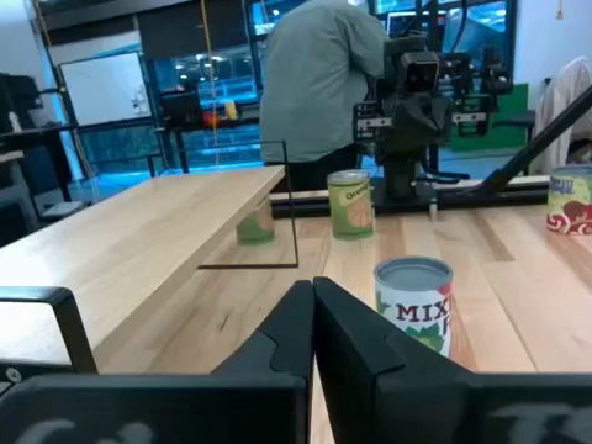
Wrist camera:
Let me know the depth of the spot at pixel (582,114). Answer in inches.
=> 25.5 in
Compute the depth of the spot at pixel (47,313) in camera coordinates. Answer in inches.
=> 7.9 in
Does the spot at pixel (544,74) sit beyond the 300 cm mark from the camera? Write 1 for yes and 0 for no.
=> 1
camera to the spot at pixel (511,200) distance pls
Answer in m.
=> 0.713 m
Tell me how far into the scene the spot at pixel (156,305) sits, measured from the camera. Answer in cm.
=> 21.7 cm
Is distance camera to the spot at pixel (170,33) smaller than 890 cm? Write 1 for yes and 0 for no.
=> 1
